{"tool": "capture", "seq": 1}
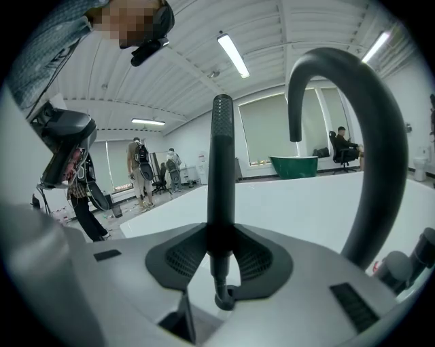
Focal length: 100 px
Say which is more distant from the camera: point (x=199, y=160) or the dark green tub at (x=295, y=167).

point (x=199, y=160)

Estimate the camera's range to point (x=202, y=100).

321 cm

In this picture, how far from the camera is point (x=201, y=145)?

423 cm

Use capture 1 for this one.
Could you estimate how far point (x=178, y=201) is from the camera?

67 cm

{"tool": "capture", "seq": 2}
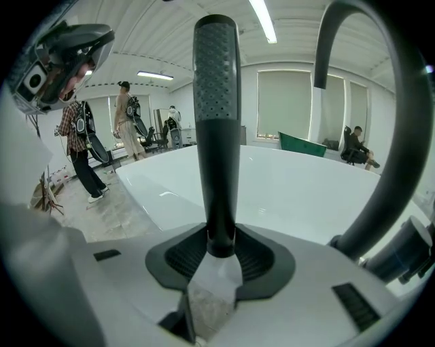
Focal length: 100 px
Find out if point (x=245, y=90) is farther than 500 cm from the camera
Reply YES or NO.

NO

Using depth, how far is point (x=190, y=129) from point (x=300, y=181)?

424 cm

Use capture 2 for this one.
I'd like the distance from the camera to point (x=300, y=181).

60 cm

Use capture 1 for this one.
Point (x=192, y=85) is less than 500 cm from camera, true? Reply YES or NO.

YES

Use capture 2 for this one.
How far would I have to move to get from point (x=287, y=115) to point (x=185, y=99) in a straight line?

418 cm

